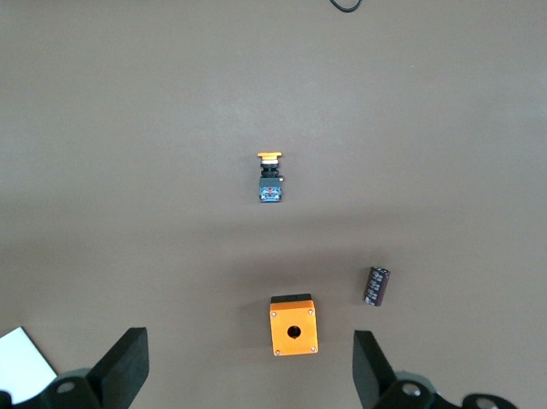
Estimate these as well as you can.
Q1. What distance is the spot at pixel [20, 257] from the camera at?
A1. 61.7 cm.

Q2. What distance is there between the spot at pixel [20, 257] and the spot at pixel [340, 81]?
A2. 62.9 cm.

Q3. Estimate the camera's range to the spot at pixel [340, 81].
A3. 57.0 cm.

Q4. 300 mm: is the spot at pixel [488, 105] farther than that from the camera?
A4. Yes.

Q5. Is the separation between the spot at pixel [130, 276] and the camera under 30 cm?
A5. No.

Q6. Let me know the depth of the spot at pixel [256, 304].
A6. 61.8 cm.

